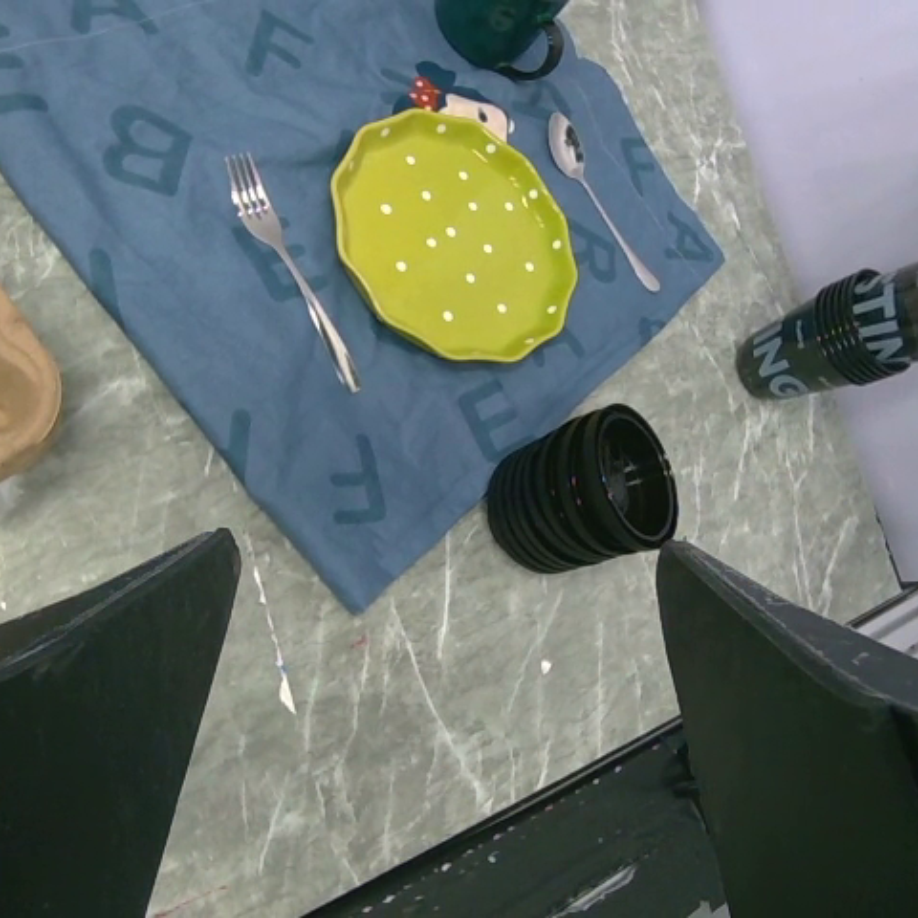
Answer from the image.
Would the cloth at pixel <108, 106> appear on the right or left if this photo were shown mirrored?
Right.

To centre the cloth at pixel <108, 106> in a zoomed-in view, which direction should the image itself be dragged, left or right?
Right.

